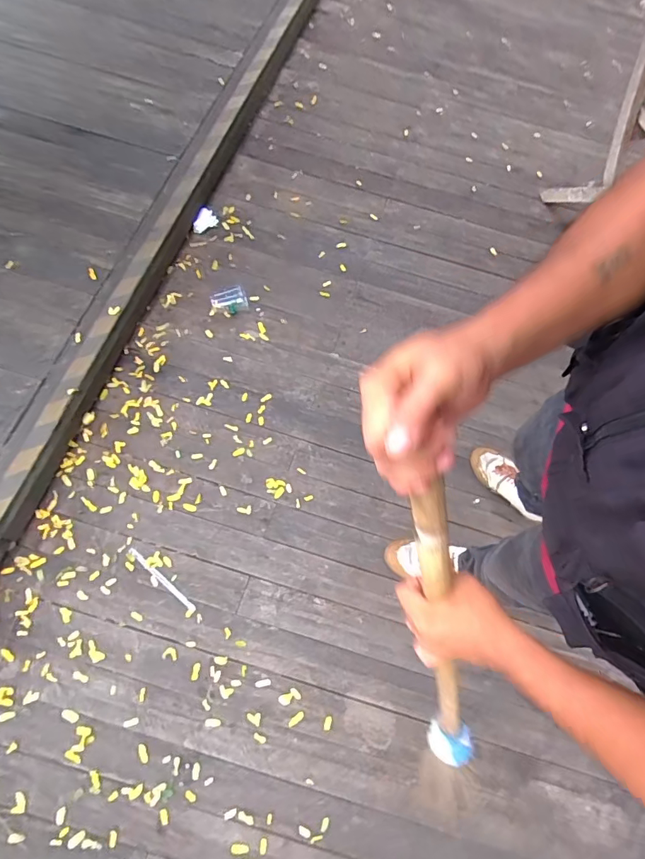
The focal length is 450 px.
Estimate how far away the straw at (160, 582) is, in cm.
116.2
